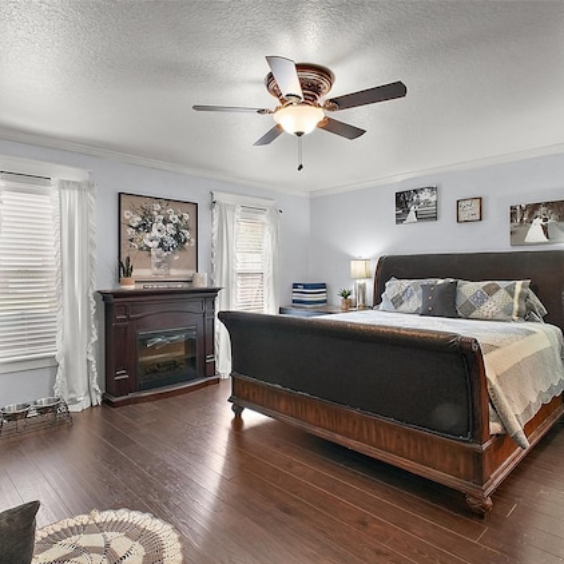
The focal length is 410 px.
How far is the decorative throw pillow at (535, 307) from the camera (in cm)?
389.3
